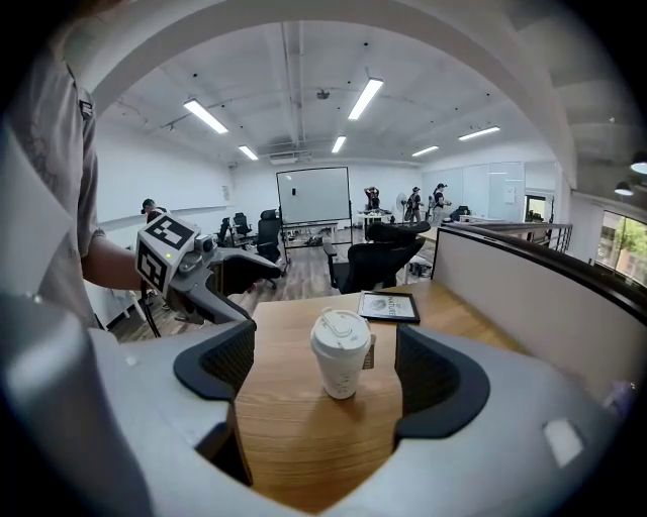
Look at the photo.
Work out how far the cup located at (340,363) is from the camera's viewpoint.
about 17.4cm
The cup located at (340,363) and the point at (262,303): distance?
about 49.3cm
Farther one, the point at (189,260) or the point at (397,245)?
the point at (397,245)
Determine whether the point at (419,268) is positioned farther from the camera than the point at (233,162).
no
How far does the camera sit from the point at (367,303)?
about 52.1cm
the depth at the point at (262,303)?
about 58.3cm
Where along the depth axis is the point at (280,243), counting from the camera?
about 266.3cm
what is distance between the point at (367,303) and the point at (397,245)
about 41.1cm
